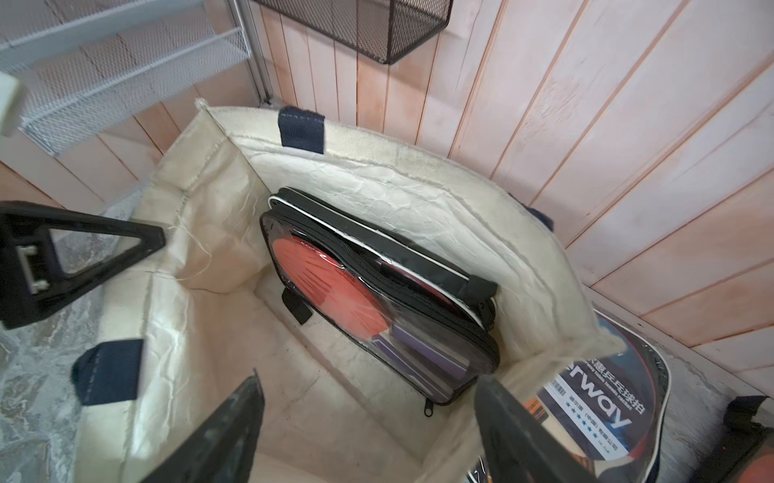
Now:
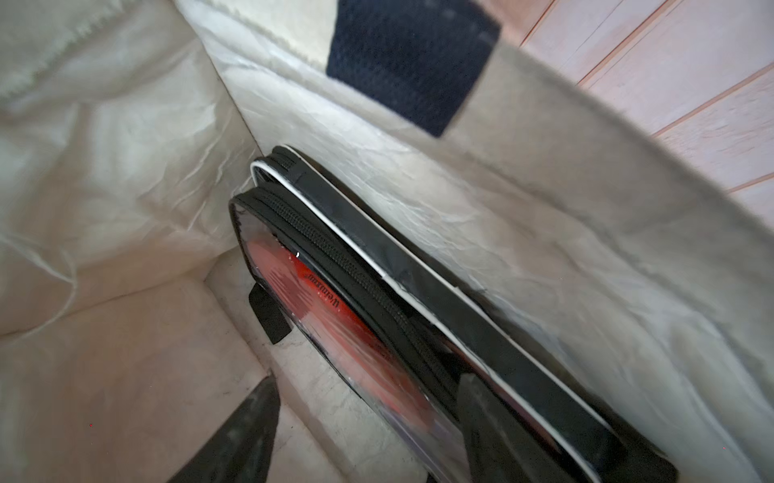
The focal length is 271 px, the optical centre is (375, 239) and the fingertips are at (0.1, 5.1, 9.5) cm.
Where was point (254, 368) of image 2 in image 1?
[290, 338]
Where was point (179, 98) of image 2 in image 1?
[234, 174]
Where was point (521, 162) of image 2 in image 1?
[352, 152]
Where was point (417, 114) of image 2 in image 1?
[313, 149]
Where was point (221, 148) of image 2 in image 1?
[253, 195]
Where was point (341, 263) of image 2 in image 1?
[324, 234]
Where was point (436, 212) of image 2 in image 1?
[350, 189]
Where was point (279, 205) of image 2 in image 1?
[285, 212]
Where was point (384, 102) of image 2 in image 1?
[303, 148]
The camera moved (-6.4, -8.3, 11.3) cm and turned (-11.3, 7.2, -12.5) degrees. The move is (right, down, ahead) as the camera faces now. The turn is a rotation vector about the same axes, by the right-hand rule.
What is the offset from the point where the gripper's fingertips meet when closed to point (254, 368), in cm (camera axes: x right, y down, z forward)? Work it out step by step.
Match in image 1: (290, 338)
Lens distortion: small
With the camera's turn undone = (290, 338) rotated by (11.3, -7.2, 12.5) degrees = (242, 260)
Disparity in y = 260 − 368 = -108 px
Pixels from centre = 260 − 239 = 21 px
Depth = (focal length × move down − pixels from centre × move ahead) / disparity = (271 × (-8.3) − 21 × 11.3) / (-108) = (-2249.3 − 237.3) / (-108) = -2486.6 / (-108) = 23.0 cm
Right of the camera ≈ -10.2 cm
Down from the camera ≈ 10.3 cm
Offset = (right, down, depth) − fingertips = (-10.2, 10.3, 23.0) − (0.1, 5.1, 9.5) = (-10.3, 5.2, 13.5) cm
Would closing now pinch that exact spot? no
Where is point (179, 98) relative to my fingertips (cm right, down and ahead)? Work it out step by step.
Match in image 1: (234, 174)
Lens distortion: small
With the camera's turn undone = (234, 174) rotated by (11.3, -7.2, 12.5) degrees = (200, 67)
Disparity in y = 67 − 98 = -31 px
Pixels from centre = 67 − 239 = -172 px
Depth = (focal length × move down − pixels from centre × move ahead) / disparity = (271 × (-8.3) − (-172) × 11.3) / (-31) = (-2249.3 − (-1943.6)) / (-31) = -305.7 / (-31) = 9.9 cm
Right of the camera ≈ -7.1 cm
Down from the camera ≈ -4.9 cm
Offset = (right, down, depth) − fingertips = (-7.1, -4.9, 9.9) − (0.1, 5.1, 9.5) = (-7.2, -10.0, 0.4) cm
Would closing now pinch that exact spot? no
